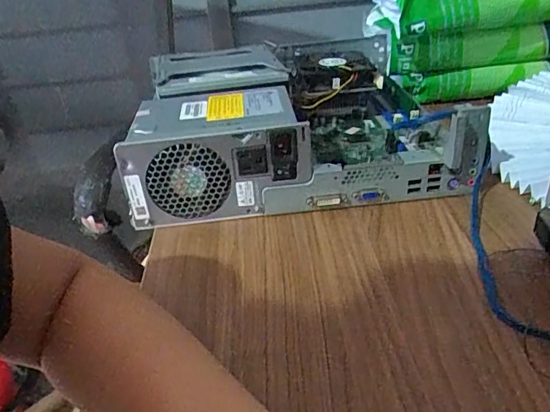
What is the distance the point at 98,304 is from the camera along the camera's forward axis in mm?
280

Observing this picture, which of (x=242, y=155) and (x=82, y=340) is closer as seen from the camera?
(x=82, y=340)

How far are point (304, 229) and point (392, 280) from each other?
0.326 ft

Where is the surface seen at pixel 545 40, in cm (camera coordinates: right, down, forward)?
(34.7, -21.2, 62.6)

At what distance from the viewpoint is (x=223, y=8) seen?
1480mm

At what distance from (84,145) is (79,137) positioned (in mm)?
27

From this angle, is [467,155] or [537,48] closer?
[467,155]

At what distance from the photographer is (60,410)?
1.16m

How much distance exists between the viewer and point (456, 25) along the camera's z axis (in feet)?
1.87

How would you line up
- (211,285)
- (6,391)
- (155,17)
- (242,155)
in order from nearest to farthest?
(211,285) < (242,155) < (155,17) < (6,391)

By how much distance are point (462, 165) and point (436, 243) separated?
3.42 inches

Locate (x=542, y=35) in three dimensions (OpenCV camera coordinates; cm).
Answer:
(33.9, -21.6, 61.9)

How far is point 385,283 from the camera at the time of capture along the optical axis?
0.37m

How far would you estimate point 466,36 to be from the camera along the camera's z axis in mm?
600

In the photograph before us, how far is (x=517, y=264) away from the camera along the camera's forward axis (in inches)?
14.80

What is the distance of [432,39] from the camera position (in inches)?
23.38

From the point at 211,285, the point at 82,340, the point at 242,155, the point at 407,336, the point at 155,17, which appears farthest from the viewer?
the point at 155,17

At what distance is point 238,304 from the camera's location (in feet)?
1.20

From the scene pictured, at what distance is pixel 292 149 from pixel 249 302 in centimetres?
14.3

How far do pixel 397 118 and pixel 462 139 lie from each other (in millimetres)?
163

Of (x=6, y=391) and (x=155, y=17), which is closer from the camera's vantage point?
(x=155, y=17)

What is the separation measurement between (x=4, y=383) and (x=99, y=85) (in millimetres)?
760

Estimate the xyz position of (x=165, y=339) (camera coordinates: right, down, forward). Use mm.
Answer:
(-59, 71, 261)
